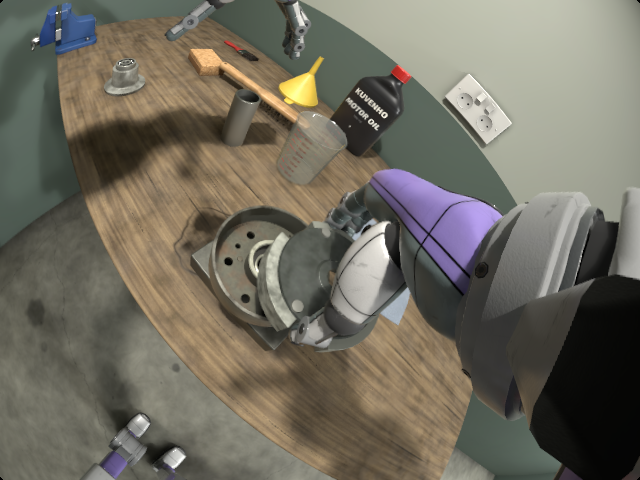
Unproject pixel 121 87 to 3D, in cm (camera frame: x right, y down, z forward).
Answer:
(-36.9, -28.3, 27.1)

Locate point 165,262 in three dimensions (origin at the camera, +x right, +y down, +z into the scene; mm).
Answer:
(-174, 25, 231)

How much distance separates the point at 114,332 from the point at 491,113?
1473 mm

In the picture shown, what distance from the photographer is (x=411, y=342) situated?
0.363 meters

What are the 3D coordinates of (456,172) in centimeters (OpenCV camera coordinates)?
(33.8, -16.7, 51.2)

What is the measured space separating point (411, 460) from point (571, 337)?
0.427m

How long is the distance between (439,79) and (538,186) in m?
0.345

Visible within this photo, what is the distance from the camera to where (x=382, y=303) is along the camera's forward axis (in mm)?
95

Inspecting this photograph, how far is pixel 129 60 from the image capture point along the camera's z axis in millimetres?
254

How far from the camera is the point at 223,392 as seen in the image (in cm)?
20.0

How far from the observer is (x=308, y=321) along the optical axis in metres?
0.133

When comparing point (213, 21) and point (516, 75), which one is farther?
point (213, 21)

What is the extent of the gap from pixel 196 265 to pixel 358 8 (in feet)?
2.222

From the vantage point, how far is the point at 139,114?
28.6 cm

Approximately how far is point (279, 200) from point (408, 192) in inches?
11.33

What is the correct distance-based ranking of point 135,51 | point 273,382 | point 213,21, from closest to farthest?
point 273,382 < point 135,51 < point 213,21

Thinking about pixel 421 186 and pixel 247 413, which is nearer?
pixel 421 186

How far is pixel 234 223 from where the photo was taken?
0.226 m

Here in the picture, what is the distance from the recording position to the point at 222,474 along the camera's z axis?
0.632 metres

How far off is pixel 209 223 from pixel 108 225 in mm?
134

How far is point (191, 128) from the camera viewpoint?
1.087 feet

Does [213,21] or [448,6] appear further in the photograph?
[213,21]

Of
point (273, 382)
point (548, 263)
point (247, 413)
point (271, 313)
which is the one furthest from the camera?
point (273, 382)
